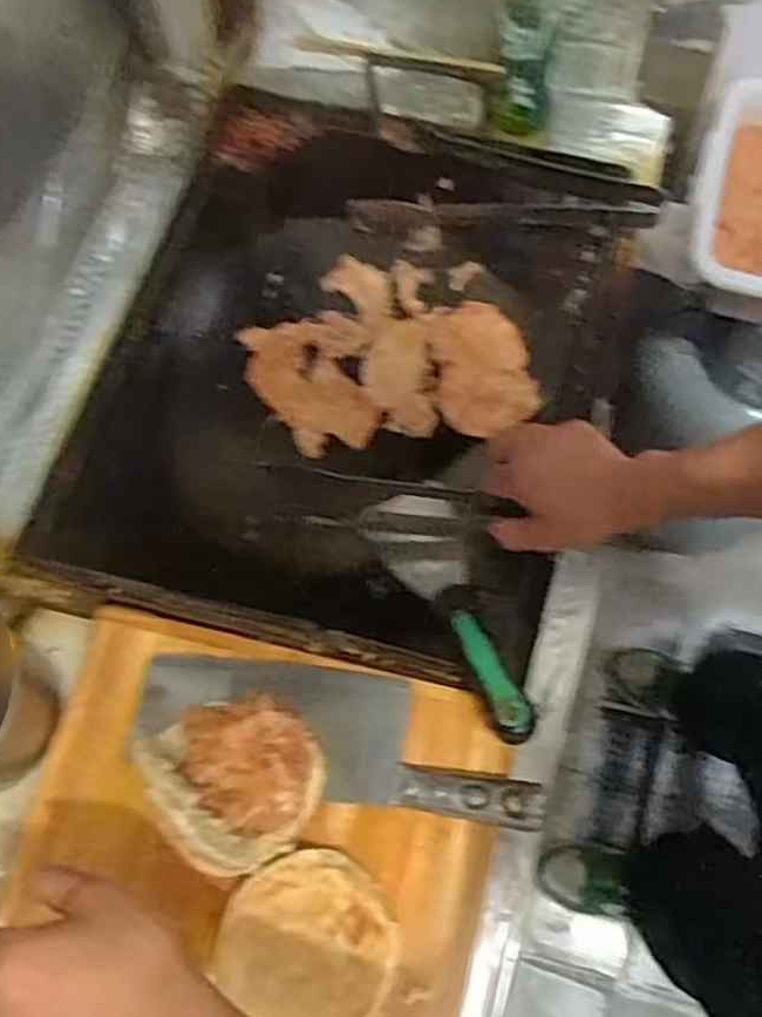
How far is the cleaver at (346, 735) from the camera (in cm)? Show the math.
Edges: (135, 724), (541, 786)
Real size ≈ 30.0 cm
Size in the image = √((541 − 135)² + (786 − 724)²) = 411 px
Focal length ≈ 830 px
Distance = focal length × real size / size in the image = 830 × 30.0 / 411 = 60.6 cm
